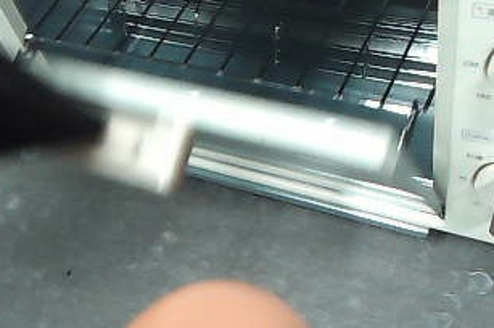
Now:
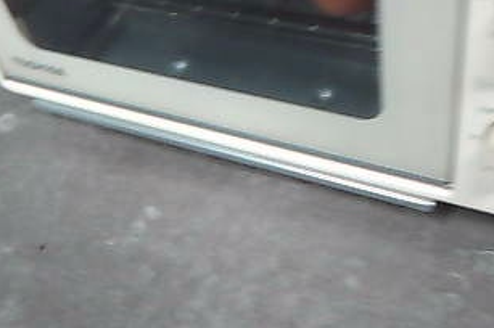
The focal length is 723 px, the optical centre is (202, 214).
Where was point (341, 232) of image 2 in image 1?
[344, 255]
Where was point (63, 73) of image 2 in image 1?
hidden
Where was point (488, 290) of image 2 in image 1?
[478, 309]
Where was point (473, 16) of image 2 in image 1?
[457, 81]
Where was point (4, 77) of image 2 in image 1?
hidden
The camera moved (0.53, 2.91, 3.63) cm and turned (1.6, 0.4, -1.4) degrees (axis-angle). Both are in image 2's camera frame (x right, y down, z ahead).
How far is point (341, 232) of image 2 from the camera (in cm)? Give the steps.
Same point in image 1: (344, 255)
Lens distortion: small
Without the rotation = (344, 255) rotated by (-1.6, -0.4, 1.4) degrees = (338, 279)
Parallax in y = 279 − 232 = 47 px
Pixels from centre = 279 − 214 = 65 px
Depth = (focal length × move down − pixels from centre × move ahead) ÷ parallax = (723 × 2.91 − 65 × 3.63) ÷ 47 = (2103.93 − 235.95) ÷ 47 = 1867.98 ÷ 47 = 39.7 cm
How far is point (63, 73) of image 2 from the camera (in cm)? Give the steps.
Same point in image 1: hidden, so can't triangulate
Depth by eye ≈ 44.5 cm
